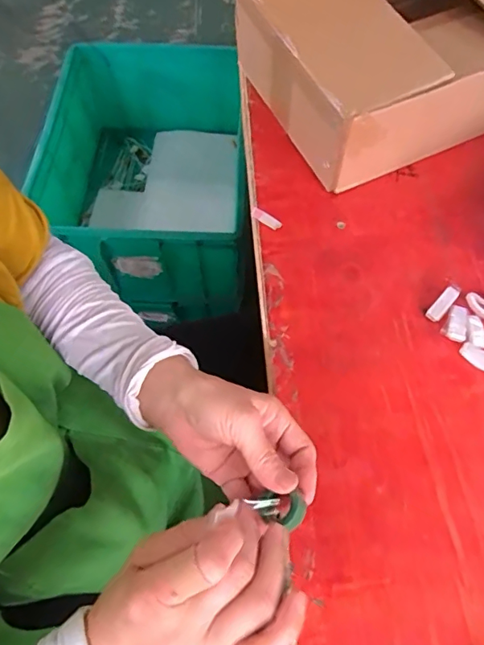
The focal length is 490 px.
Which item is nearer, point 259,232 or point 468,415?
point 468,415

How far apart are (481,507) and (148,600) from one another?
292 millimetres

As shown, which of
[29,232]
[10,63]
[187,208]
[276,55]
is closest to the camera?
[29,232]

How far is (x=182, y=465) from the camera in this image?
0.520m

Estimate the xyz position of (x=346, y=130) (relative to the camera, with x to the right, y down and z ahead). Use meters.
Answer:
(0.102, -0.187, 0.479)

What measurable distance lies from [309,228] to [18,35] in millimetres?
1728

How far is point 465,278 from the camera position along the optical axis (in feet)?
1.682

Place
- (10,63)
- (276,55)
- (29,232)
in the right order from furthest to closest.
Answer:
(10,63), (276,55), (29,232)

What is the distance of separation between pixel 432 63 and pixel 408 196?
13.5 centimetres

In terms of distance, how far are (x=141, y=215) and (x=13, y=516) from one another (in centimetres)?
89.4

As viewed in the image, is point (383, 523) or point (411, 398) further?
point (411, 398)

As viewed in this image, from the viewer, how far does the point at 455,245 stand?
0.533 metres

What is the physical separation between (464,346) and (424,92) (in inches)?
9.93

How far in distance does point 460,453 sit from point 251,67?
1.644 ft

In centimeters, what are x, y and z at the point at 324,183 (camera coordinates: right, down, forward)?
(9.4, -15.9, 56.4)

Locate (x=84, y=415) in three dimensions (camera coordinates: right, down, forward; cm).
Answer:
(-15.0, 8.8, 47.0)

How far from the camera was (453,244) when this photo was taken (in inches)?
20.98

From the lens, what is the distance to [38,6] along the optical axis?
1836 millimetres

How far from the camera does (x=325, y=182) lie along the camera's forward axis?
1.844ft

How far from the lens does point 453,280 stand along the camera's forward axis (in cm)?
51.1

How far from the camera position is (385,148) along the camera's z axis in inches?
20.24

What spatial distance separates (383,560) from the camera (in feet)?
1.297

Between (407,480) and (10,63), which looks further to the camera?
(10,63)
